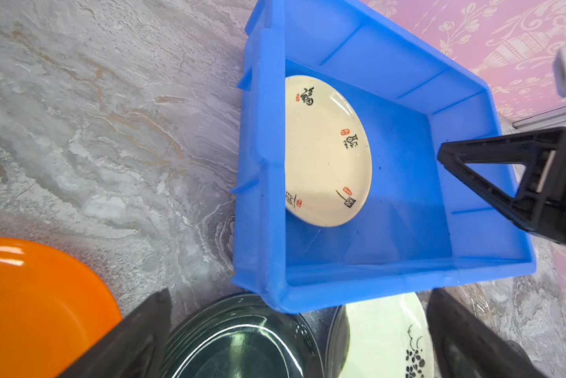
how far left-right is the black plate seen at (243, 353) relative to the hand left 4.2 cm
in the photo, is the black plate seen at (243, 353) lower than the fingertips yes
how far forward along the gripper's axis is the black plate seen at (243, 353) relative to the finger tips ~5.3 cm
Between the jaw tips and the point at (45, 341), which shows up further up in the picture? the jaw tips
